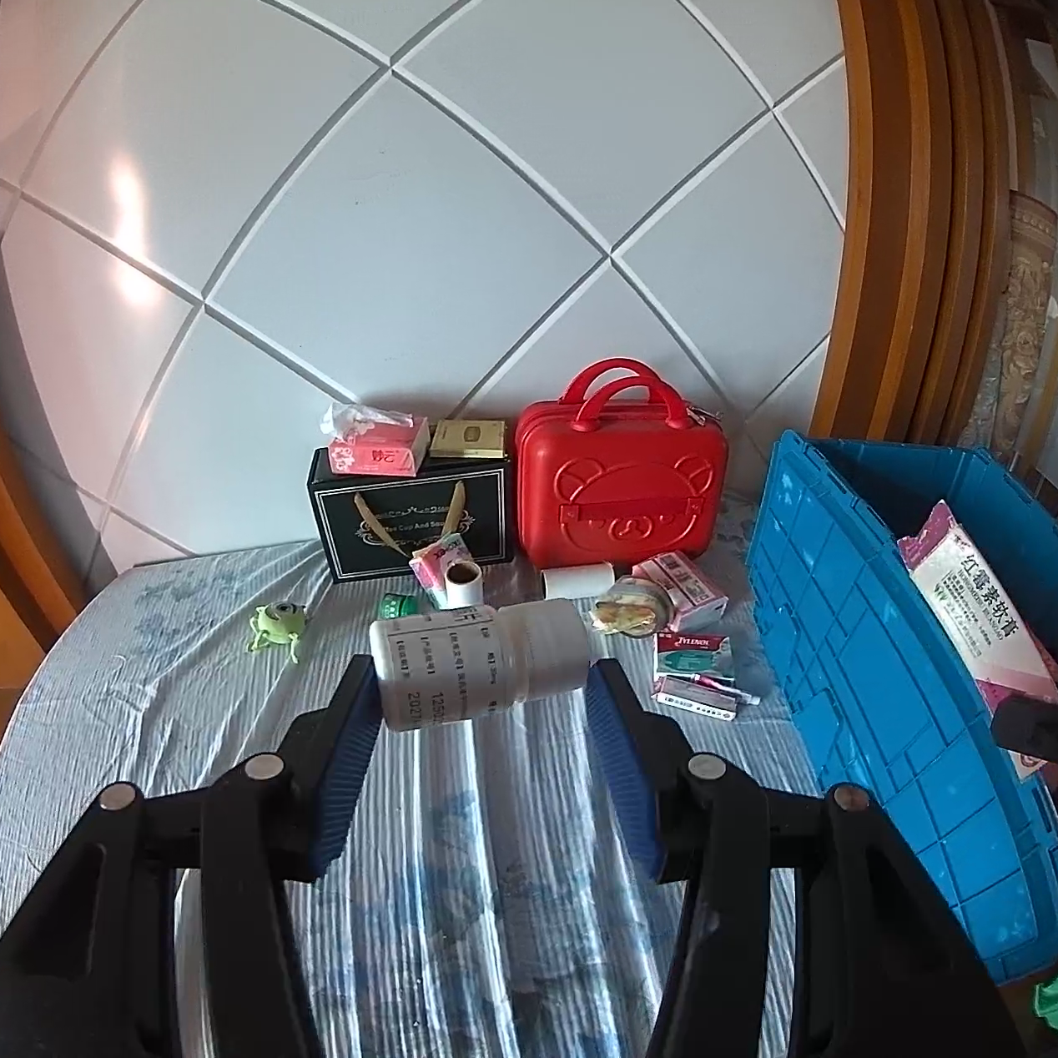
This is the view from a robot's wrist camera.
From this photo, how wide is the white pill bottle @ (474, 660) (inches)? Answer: Roughly 1.0in
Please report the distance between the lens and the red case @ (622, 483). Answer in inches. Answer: Roughly 25.9in
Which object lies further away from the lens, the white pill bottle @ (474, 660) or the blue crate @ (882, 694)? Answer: The blue crate
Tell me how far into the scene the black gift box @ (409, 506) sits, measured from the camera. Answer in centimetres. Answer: Roughly 70.7cm
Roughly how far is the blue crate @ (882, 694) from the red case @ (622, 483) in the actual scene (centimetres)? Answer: Roughly 42.6cm
